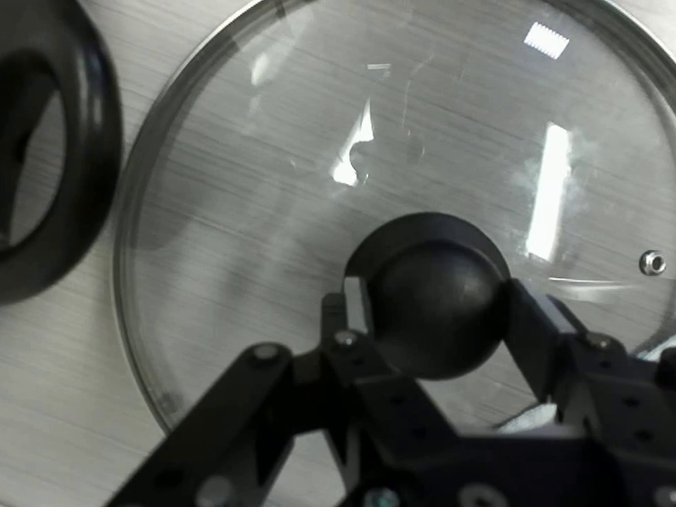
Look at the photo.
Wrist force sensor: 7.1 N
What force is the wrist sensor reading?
The wrist force sensor reads 7.1 N.

From where this photo was taken, how far away is the lid at <255, 175>? Answer in mm. Leave out the unit.
213

Which sits further from the lens, the spot at <368, 415> or the spot at <506, 145>?
spot at <506, 145>

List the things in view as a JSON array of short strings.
["clear lid with a metal rim", "black knob", "black gripper", "black ring-shaped object", "streaked grey surface"]

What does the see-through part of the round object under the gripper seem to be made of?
Clear glass

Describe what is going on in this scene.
A black robot gripper has its jaws on either side of a round black knob on a clear lid with a metal rim. The lid is over a pale grey surface with fine streaks, and bright lights reflect off it. Part of a black ring-shaped object shows at the left edge.

